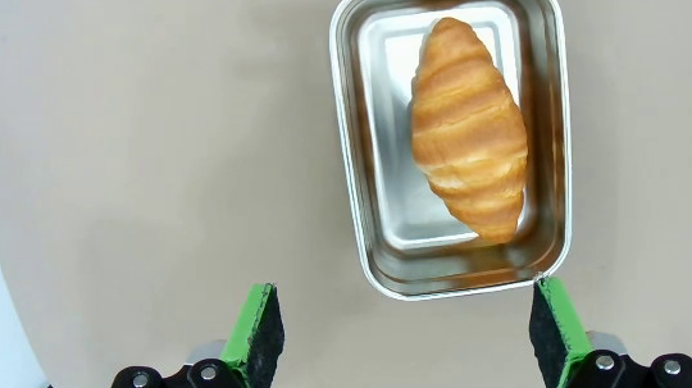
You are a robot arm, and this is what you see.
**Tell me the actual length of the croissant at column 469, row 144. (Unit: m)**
0.125 metres, roughly.

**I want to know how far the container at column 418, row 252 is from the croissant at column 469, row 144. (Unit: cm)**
Around 10.1 centimetres.

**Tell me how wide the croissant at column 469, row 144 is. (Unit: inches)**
Roughly 2.6 inches.

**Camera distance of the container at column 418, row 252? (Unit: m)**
Close to 0.322 metres.

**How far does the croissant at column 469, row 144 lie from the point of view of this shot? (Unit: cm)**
About 25.8 centimetres.

